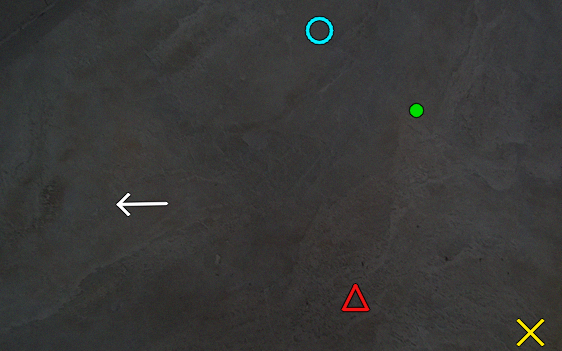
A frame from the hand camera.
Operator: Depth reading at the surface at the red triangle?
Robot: Somewhere near 199 mm.
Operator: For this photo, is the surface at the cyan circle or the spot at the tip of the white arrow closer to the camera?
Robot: The spot at the tip of the white arrow is nearer the lens.
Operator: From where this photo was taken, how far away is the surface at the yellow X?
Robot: I'd say 204 mm.
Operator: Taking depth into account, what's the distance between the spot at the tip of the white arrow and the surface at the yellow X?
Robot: It comes to 268 mm.
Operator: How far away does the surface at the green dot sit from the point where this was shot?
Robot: Maybe 261 mm.
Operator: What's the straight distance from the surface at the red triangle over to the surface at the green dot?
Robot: Estimated: 146 mm.
